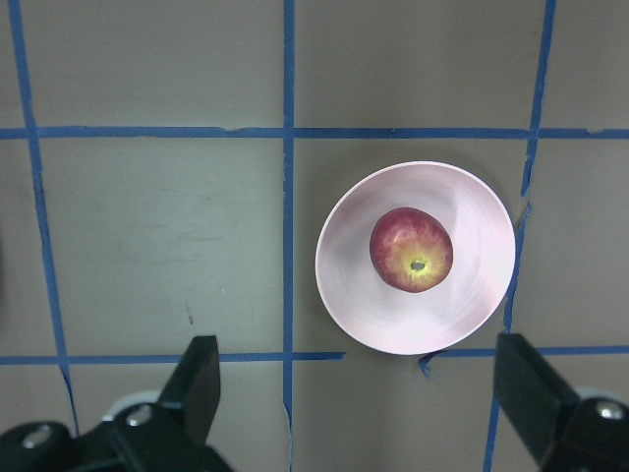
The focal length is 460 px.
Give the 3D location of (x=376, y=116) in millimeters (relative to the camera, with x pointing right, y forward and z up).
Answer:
(52, 436, 112)

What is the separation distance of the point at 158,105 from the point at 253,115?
0.087 m

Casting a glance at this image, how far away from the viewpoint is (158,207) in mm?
449

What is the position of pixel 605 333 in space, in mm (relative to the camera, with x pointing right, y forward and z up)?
(316, 512, -111)

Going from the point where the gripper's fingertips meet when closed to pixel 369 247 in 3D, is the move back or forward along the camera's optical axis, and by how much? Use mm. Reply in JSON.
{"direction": "forward", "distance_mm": 305}

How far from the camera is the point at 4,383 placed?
0.490 metres

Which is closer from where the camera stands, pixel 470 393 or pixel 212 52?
pixel 212 52

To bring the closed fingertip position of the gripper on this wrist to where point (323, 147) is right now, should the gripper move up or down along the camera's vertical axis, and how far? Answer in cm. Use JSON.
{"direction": "up", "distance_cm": 12.2}

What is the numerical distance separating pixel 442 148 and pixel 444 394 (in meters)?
0.276

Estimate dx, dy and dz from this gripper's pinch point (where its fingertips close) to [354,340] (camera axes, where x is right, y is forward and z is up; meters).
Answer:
(0.023, 0.339, -0.077)

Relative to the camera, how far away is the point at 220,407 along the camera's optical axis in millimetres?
512

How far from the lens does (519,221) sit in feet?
1.547

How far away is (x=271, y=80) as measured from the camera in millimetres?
423

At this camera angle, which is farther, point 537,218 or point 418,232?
point 537,218

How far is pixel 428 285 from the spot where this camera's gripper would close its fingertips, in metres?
0.259

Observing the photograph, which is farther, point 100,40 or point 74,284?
point 74,284

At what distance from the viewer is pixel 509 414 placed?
0.134 metres

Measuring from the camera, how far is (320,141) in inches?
17.31

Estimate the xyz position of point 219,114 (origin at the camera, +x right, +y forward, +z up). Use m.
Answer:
(-0.096, 0.429, 0.112)

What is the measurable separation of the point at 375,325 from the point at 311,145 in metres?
0.197

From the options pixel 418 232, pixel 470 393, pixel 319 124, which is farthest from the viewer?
pixel 470 393

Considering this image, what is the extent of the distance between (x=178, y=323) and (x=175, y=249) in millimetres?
81

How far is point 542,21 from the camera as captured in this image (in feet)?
1.380

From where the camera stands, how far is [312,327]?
0.491 m

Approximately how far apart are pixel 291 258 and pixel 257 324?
0.267 ft

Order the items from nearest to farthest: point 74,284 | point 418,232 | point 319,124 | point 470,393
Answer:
point 418,232, point 319,124, point 74,284, point 470,393

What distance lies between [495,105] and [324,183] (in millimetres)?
179
